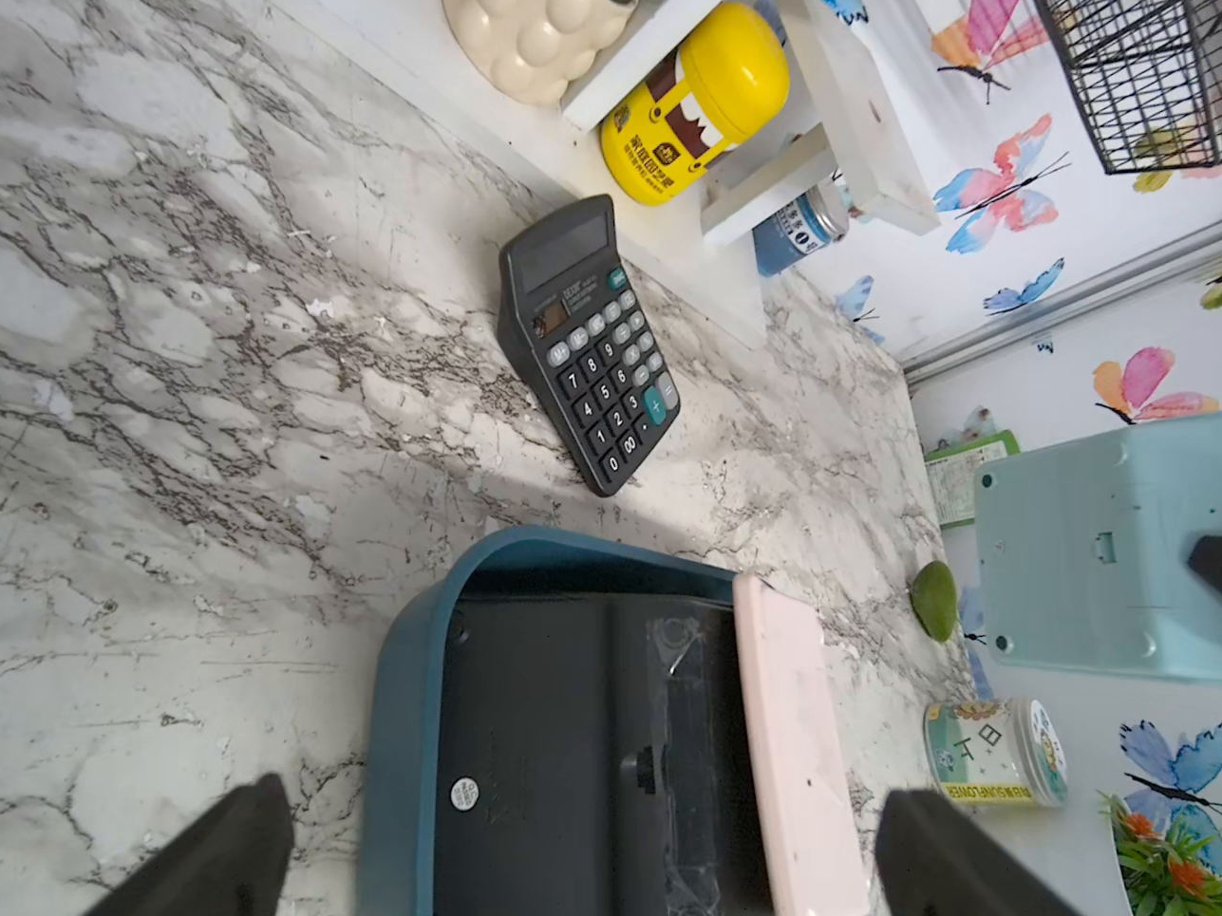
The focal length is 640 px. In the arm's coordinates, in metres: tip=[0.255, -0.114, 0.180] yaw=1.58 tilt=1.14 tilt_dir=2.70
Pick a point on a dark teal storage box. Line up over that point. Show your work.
Dark teal storage box: at (531, 557)
Going straight down, the gripper lands at: (213, 818)
Error right in the image ≈ 0.080 m
Error up in the image ≈ 0.086 m
Image right, in the arm's axes = (cos(yaw), sin(yaw)) = (cos(1.58), sin(1.58)) = (-0.009, 1.000)
Image up, in the arm's axes = (-sin(yaw), cos(yaw)) = (-1.000, -0.009)
Move = error right × image right + error up × image up = 0.080 × (-0.009, 1.000) + 0.086 × (-1.000, -0.009) = (-0.087, 0.079) m
Goal = tip + move = (0.255, -0.114) + (-0.087, 0.079) = (0.168, -0.035) m
Distance to move = √((-0.087)² + 0.079²) = 0.118 m
Already lined up (within 0.02 m)? 0.118 ≥ 0.02, so no
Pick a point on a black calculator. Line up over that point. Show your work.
Black calculator: at (575, 336)
Going straight down, the gripper lands at: (213, 818)
Error right in the image ≈ 0.124 m
Error up in the image ≈ 0.227 m
Image right, in the arm's axes = (cos(yaw), sin(yaw)) = (cos(1.58), sin(1.58)) = (-0.009, 1.000)
Image up, in the arm's axes = (-sin(yaw), cos(yaw)) = (-1.000, -0.009)
Move = error right × image right + error up × image up = 0.124 × (-0.009, 1.000) + 0.227 × (-1.000, -0.009) = (-0.228, 0.122) m
Goal = tip + move = (0.255, -0.114) + (-0.228, 0.122) = (0.027, 0.008) m
Distance to move = √((-0.228)² + 0.122²) = 0.259 m
Already lined up (within 0.02 m)? 0.259 ≥ 0.02, so no
